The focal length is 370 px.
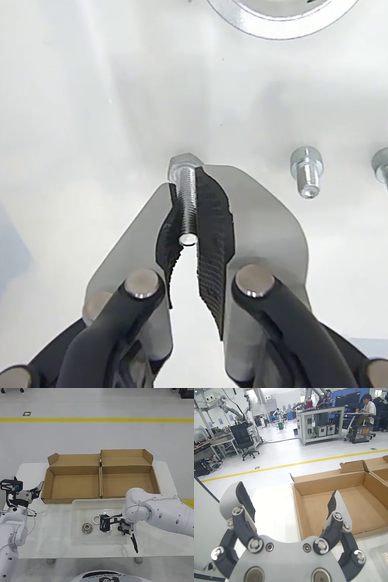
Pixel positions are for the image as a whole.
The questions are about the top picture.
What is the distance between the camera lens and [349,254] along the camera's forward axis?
175 millimetres

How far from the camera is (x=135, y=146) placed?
15.4 centimetres

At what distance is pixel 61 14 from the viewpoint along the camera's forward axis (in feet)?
0.400

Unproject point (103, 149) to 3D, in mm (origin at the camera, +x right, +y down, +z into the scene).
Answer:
(-38, -18, 155)

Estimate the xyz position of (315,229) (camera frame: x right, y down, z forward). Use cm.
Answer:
(5.4, 1.7, 16.8)

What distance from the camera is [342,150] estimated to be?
140 millimetres

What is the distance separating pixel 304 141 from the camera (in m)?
0.140

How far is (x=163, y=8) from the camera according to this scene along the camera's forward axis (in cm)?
11.8

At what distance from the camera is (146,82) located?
13.5 cm

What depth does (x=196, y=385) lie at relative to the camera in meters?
0.296

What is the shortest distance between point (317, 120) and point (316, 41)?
0.095ft

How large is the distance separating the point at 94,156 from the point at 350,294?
14.8cm

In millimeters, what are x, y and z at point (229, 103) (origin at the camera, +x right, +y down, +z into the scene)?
(11, -33, 135)

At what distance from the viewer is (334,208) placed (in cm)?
15.8
